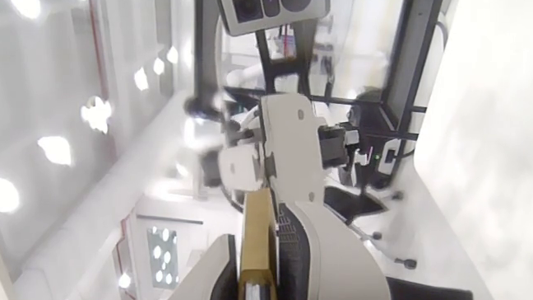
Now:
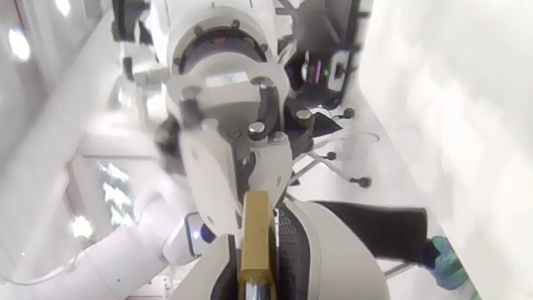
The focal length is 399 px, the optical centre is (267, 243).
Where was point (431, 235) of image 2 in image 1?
out of view
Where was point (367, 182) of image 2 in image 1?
[412, 264]
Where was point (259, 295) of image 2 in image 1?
moved
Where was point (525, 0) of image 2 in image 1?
out of view
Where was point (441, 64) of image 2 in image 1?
[489, 147]
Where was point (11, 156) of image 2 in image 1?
[73, 208]
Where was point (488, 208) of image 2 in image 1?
[532, 268]
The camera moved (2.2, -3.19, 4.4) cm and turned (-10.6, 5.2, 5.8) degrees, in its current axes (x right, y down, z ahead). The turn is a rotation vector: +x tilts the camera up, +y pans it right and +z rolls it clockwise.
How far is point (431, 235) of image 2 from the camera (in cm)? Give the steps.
In image 1: out of view, so can't triangulate
Estimated depth: about 118.5 cm
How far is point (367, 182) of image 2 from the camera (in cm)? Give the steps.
In image 1: (412, 264)
Lens distortion: small
Corrected for the turn = (412, 264) rotated by (10.6, -5.2, -5.8) degrees = (371, 178)
Disparity in x = 371 - 367 = 4 px, too small to triangulate
Estimated depth: about 199.8 cm
